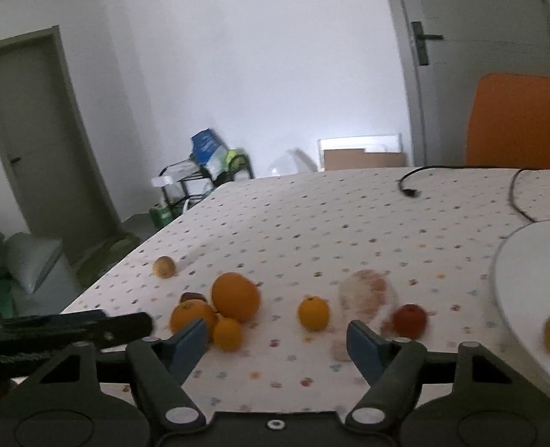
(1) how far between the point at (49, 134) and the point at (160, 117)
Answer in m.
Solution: about 1.018m
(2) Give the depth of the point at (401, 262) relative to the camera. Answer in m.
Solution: about 0.276m
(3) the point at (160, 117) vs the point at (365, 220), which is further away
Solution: the point at (160, 117)
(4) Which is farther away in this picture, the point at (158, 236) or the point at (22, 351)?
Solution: the point at (158, 236)
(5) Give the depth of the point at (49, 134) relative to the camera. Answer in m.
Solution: about 2.081m
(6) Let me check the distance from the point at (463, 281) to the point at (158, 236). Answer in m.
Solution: about 0.412m
